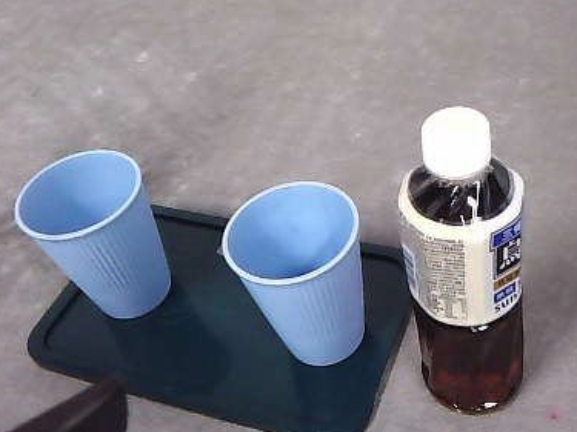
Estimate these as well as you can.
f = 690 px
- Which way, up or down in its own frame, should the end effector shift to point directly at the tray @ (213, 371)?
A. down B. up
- A
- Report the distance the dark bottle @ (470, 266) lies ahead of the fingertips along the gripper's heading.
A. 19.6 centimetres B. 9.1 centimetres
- A
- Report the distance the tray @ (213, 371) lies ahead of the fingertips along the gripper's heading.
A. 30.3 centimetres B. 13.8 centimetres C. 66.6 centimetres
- A
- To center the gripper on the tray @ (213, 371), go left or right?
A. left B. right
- A
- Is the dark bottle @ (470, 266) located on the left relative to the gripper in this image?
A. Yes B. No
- B
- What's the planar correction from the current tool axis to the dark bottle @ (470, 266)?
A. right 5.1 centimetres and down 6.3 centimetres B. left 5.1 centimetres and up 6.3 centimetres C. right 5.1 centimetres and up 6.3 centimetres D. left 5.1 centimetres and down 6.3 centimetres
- A
